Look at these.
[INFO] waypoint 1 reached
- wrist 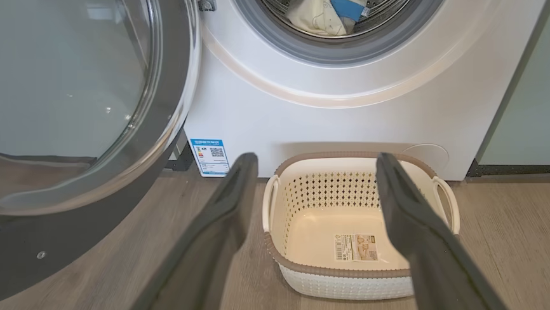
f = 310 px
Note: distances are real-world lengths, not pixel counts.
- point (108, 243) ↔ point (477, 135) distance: 76 centimeters.
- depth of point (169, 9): 34 centimeters.
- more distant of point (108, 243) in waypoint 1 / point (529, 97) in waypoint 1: Point (108, 243) in waypoint 1.
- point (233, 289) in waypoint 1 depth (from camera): 59 centimeters.
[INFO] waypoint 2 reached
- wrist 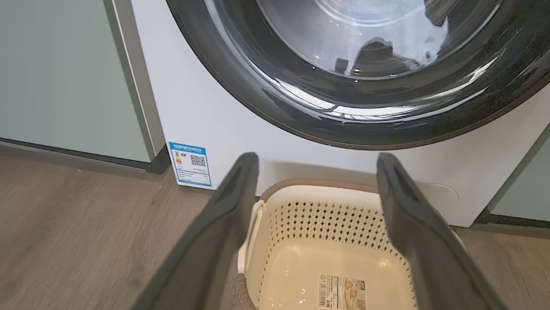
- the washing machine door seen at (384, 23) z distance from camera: 36 centimeters.
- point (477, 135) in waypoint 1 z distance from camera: 55 centimeters.
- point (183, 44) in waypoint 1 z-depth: 35 centimeters.
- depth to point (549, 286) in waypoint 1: 51 centimeters.
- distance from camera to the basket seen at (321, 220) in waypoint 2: 56 centimeters.
